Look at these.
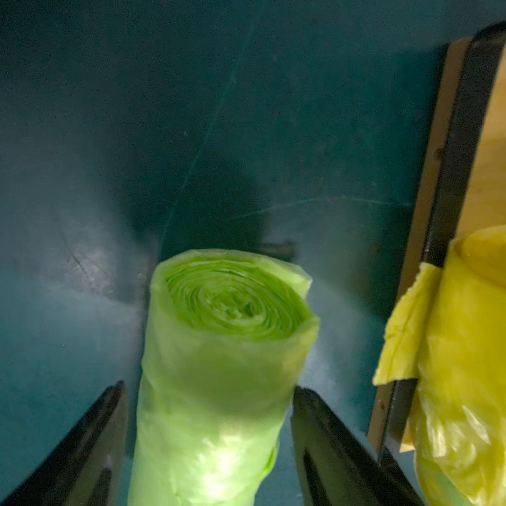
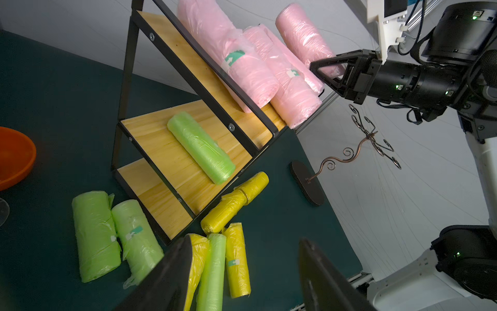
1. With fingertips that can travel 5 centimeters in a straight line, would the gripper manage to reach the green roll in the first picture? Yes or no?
yes
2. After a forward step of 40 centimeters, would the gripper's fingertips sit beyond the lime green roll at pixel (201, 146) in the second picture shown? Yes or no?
yes
